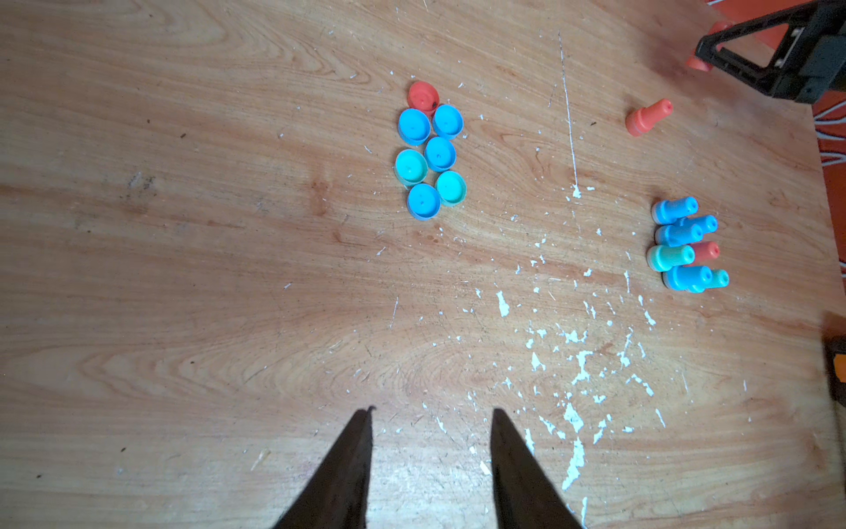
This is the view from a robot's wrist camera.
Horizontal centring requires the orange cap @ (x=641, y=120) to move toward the left.
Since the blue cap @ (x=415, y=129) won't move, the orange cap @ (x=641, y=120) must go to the left in the image to meet it.
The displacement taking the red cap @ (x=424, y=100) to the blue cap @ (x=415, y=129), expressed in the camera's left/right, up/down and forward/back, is 0.7 centimetres left, 2.7 centimetres down and 0.9 centimetres back.
